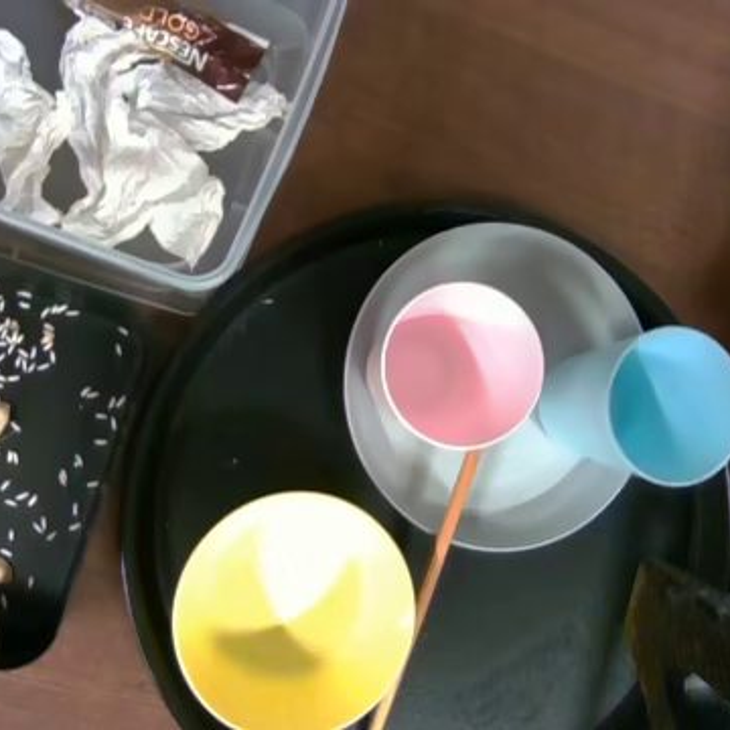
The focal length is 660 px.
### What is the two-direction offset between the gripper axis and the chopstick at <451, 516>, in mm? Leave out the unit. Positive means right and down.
+73, +158

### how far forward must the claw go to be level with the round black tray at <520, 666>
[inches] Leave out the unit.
7.8

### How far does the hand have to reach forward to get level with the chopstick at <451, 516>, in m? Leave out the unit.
0.214

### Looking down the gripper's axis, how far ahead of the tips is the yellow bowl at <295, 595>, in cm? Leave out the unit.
20.0

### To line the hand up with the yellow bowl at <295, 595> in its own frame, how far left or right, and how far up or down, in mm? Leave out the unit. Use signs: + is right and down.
-12, +201

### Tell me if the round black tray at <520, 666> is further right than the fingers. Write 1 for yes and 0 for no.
1

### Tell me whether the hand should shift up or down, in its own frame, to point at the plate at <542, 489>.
down

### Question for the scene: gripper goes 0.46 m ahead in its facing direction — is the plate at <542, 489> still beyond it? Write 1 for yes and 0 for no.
0

